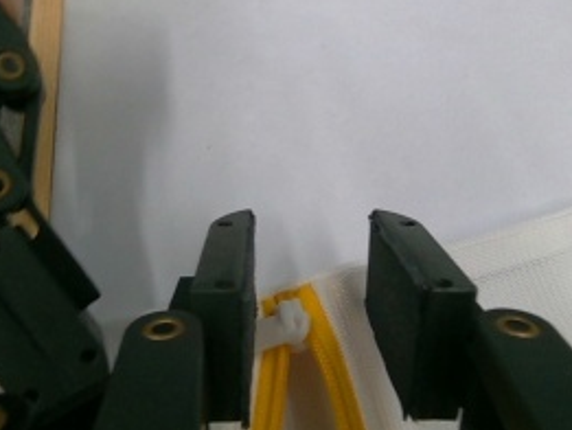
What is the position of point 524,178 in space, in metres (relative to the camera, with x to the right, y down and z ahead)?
(0.066, -0.010, 0.134)

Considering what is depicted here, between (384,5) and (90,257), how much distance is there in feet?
0.423

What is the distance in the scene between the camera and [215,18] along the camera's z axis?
0.546 ft

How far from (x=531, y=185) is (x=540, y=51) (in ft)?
0.175

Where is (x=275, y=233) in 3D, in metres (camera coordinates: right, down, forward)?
(-0.003, 0.005, 0.128)

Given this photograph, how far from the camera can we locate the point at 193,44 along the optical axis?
0.161m

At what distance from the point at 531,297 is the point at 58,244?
0.108 m

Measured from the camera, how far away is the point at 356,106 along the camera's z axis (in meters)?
0.148

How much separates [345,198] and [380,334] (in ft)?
0.178

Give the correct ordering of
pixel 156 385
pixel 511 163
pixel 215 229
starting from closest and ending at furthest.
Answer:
pixel 156 385
pixel 215 229
pixel 511 163

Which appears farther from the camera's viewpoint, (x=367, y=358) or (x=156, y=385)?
(x=367, y=358)

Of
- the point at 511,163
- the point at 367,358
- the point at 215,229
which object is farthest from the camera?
the point at 511,163

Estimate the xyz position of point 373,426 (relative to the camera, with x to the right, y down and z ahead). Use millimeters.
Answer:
(19, 46, 104)

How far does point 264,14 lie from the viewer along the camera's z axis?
0.167m

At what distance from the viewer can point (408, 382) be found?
7.0cm

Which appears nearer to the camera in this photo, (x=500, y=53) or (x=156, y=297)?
(x=156, y=297)

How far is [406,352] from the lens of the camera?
0.071 m

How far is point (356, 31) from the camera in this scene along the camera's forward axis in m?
0.163

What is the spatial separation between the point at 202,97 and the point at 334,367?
92mm

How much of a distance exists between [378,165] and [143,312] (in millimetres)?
75

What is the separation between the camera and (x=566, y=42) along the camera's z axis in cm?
15.9

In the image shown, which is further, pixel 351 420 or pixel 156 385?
pixel 351 420

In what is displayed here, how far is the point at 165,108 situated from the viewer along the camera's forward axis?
0.149m
